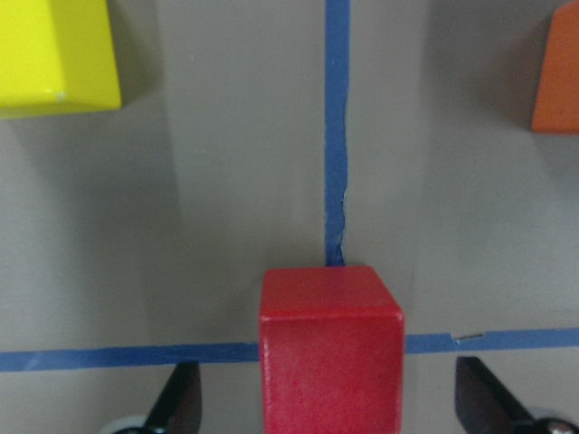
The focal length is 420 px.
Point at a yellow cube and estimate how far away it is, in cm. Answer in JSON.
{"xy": [57, 53], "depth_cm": 12.7}
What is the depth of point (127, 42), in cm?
16.9
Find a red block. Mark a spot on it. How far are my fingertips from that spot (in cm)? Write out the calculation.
Where the fingertips would meet: at (324, 368), depth ≈ 16.0 cm
Red block: at (332, 321), depth ≈ 14.7 cm
Forward = object depth - fingertip depth = 14.7 - 16.0 = -1.3 cm
Right of the fingertips ≈ 0.2 cm
Down from the fingertips ≈ -2.2 cm
Total distance = sqrt(forward^2 + right^2 + down^2) = sqrt((-1.3)^2 + 0.2^2 + (-2.2)^2) = 2.6 cm
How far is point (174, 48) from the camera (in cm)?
17.1
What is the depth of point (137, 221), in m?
0.19
